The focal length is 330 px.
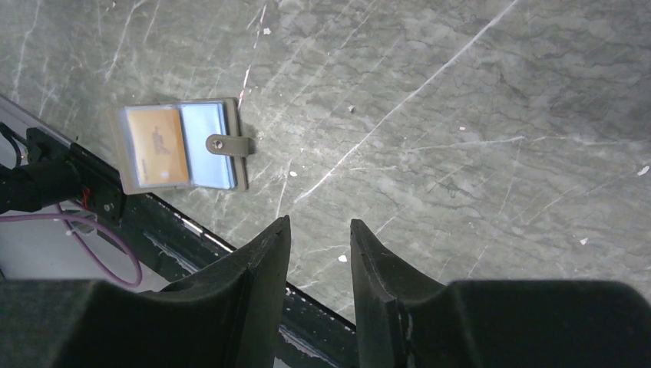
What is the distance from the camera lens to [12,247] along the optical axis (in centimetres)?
65.3

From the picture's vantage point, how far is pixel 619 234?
260 millimetres

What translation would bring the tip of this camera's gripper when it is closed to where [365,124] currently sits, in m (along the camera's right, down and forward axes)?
(0.037, -0.072, 0.160)

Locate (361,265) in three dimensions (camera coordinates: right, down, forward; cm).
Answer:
(0.8, 2.3, 9.3)

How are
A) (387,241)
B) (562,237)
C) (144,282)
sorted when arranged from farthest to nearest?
(144,282)
(387,241)
(562,237)

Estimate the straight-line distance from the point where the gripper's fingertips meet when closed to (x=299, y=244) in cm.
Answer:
24.0

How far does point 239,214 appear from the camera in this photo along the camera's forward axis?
1.319 feet

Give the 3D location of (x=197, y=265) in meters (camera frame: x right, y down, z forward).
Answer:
(-0.185, 0.115, 0.459)

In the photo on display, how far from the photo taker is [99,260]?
1.793 ft

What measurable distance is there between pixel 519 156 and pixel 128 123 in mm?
397

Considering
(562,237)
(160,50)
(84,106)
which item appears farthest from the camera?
(84,106)

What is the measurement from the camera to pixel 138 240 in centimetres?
48.7

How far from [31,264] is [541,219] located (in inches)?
33.72

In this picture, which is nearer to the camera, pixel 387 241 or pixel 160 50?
pixel 387 241

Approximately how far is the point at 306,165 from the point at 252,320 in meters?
0.27

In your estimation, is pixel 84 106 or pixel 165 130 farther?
pixel 84 106

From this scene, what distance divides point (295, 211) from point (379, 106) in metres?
0.15

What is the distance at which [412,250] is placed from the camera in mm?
331

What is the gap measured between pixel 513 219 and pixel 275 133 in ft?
0.79

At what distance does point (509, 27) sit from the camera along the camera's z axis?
0.805 feet

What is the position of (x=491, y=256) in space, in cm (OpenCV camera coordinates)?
(14.6, 6.8, 30.3)

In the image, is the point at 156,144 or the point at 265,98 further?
the point at 156,144

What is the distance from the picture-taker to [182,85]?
0.38 meters

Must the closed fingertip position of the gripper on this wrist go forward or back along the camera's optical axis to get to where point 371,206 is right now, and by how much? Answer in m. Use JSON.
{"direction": "forward", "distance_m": 0.184}

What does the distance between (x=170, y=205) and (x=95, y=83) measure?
7.22 inches

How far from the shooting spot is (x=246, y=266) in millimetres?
88

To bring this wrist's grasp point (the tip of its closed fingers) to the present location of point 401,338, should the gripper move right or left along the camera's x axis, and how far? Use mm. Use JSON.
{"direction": "right", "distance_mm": 16}
